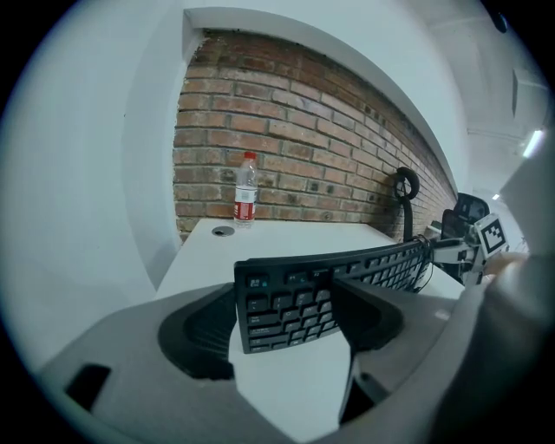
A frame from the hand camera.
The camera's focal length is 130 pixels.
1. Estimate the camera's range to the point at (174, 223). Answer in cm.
About 39 centimeters from the camera.
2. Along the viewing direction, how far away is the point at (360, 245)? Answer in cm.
Roughly 40 centimeters from the viewpoint.
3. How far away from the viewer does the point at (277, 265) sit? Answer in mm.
That's 82 millimeters.
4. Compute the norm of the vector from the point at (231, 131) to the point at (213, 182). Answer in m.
Approximately 0.17 meters.
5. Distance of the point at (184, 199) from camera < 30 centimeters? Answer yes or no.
No
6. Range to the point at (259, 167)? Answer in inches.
Its depth is about 16 inches.
